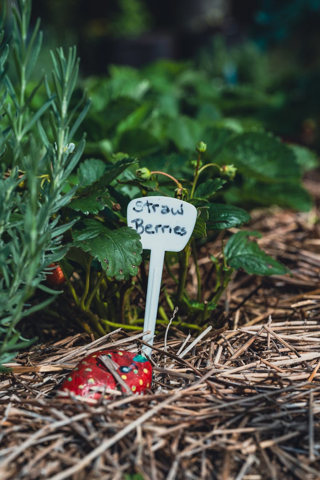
Measured from the camera, the spot at pixel [95, 203] is fifty-six centimetres away.
From where the picture was taken, the painted strawberry rock at pixel [103, 378] is about fifty-three centimetres away.
In camera coordinates, the green stem at pixel [196, 269] has a depth of sixty-one centimetres.
Looking through the camera, the spot at pixel [93, 393] is about fifty-two centimetres away.
The camera is separated from the label stake at pixel [159, 239] by fifty-seven centimetres.
The camera sees the spot at pixel [198, 229] at a depth of fifty-seven centimetres.
